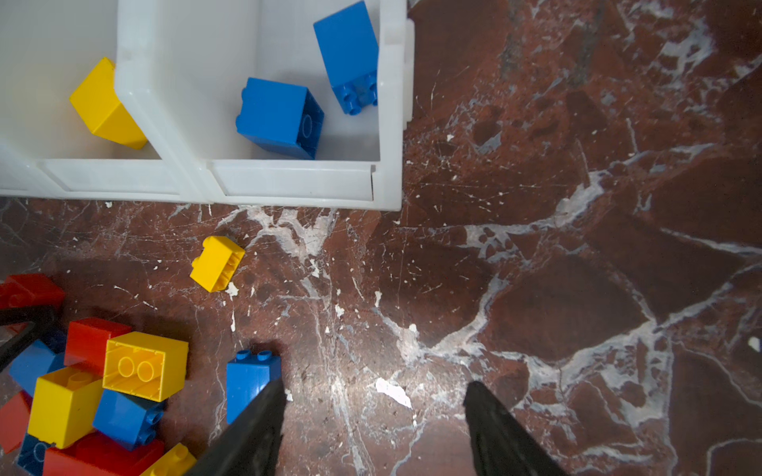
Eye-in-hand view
### Trimming the image upward from its lower edge, which of the blue lego @ 279,121 or the blue brick @ 128,415 is the first to be trimmed off?
the blue brick

### If a robot misplaced the blue lego @ 279,121 onto the blue brick @ 128,415's location, which direction in the image fixes it, left or right?
right

### With only leftward moves allowed in the camera's view, which of the blue brick @ 128,415 or the blue lego @ 279,121 should be moved to close the gap between them?
the blue lego

